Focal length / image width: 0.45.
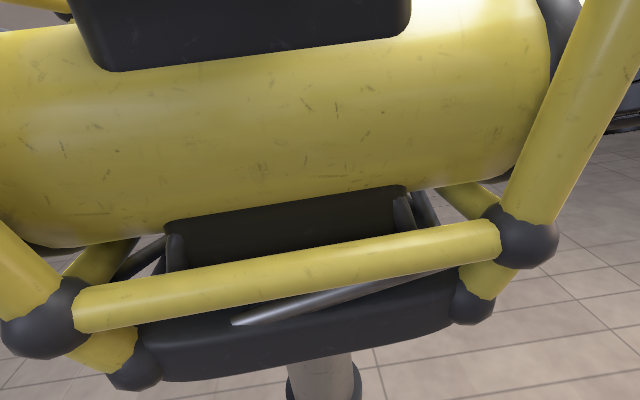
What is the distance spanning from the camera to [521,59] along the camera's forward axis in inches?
7.83

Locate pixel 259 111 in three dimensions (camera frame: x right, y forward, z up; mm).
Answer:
(-38, 189, 56)

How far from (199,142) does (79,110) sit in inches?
2.78

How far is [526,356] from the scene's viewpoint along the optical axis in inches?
51.22

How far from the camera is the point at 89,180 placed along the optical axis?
0.192m

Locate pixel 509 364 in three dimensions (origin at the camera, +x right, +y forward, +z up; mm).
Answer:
(809, 1279, -702)

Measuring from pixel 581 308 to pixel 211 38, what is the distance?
1.982 metres

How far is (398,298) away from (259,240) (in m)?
0.126

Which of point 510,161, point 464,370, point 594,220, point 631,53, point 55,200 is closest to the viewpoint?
point 631,53

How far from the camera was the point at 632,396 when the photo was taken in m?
1.124

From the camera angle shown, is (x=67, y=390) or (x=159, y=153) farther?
(x=67, y=390)

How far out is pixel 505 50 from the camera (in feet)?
0.649

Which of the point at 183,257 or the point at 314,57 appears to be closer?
the point at 314,57

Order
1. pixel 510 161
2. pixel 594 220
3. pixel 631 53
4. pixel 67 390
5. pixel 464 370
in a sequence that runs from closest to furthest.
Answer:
pixel 631 53
pixel 510 161
pixel 464 370
pixel 67 390
pixel 594 220

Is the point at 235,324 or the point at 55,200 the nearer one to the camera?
the point at 55,200

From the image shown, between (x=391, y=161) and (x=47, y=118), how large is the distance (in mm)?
219

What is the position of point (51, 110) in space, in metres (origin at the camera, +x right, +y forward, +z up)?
(-0.160, 0.179, 0.053)

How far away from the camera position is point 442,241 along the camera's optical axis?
21.6cm

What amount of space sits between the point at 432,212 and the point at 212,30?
0.921 ft

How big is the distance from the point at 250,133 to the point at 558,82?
191mm

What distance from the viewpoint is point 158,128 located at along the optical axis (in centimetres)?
18.5

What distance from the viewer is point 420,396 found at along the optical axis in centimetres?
120.7

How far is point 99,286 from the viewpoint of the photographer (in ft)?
0.694
